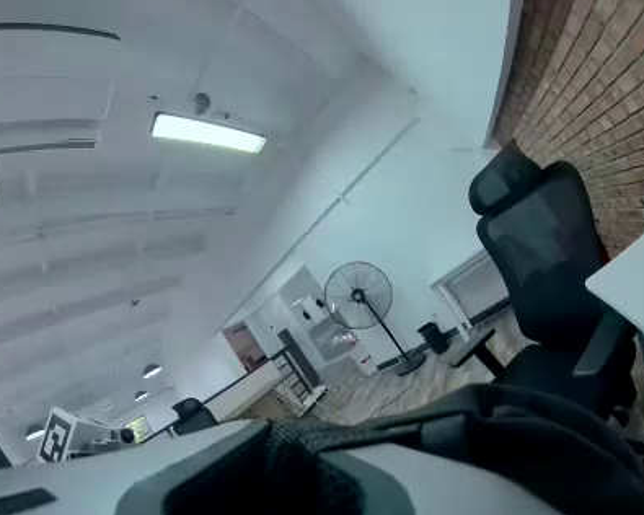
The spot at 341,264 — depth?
10.5 feet
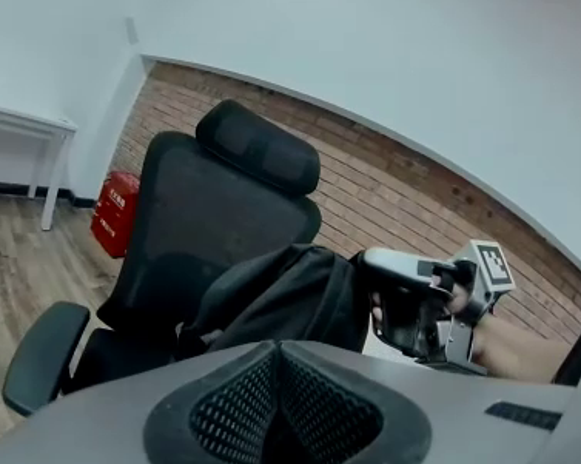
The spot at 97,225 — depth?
4.5 feet
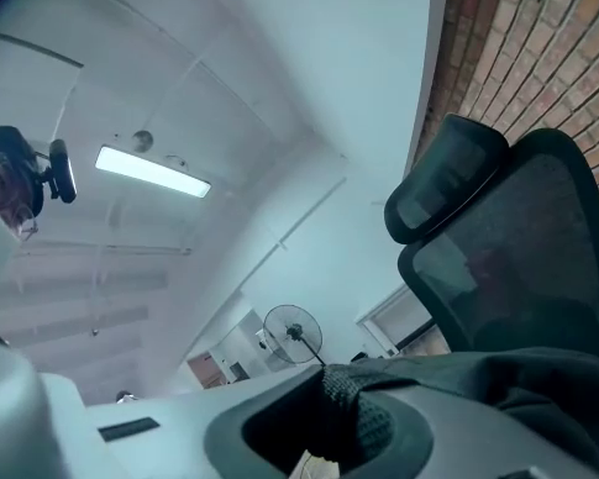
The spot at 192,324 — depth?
10.7 feet
